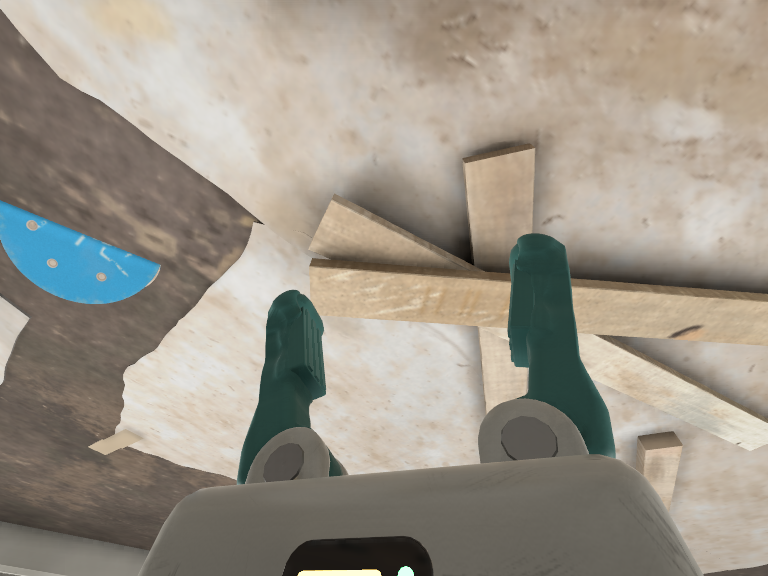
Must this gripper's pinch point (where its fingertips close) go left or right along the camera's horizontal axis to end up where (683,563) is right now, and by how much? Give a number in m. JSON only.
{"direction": "right", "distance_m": 0.021}

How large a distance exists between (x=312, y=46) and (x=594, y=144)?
0.740 feet

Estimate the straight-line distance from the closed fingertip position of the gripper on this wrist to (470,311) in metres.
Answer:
0.195

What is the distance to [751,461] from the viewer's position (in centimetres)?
51.9

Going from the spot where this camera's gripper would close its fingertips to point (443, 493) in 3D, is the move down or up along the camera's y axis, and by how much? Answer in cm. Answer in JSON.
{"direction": "down", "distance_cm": 2.7}

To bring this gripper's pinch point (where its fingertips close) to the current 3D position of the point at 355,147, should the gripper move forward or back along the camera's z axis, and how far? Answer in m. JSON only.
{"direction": "forward", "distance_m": 0.145}

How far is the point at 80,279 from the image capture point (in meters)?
0.344

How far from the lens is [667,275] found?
1.063 feet

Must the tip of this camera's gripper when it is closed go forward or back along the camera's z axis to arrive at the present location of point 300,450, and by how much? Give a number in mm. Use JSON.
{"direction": "back", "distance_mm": 52}

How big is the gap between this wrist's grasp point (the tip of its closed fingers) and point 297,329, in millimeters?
43

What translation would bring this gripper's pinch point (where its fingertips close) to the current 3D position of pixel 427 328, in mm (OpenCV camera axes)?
(43, 49, 263)

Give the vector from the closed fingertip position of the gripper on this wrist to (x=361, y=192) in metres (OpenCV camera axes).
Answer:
(-0.029, -0.085, 0.168)

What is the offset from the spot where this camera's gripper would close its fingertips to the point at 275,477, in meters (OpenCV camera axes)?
(-0.031, 0.040, -0.055)

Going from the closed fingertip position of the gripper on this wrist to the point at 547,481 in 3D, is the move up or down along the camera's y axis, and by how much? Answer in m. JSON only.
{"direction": "down", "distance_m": 0.024}

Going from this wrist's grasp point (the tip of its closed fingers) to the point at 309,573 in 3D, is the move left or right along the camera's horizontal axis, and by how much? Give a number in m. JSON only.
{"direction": "left", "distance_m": 0.018}

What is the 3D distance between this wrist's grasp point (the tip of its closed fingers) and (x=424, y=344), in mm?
292

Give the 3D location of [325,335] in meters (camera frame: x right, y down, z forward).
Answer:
(-0.073, 0.059, 0.403)

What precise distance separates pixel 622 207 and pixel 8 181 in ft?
1.852

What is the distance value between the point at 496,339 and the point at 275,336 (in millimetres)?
309

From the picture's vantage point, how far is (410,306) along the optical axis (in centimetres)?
29.8
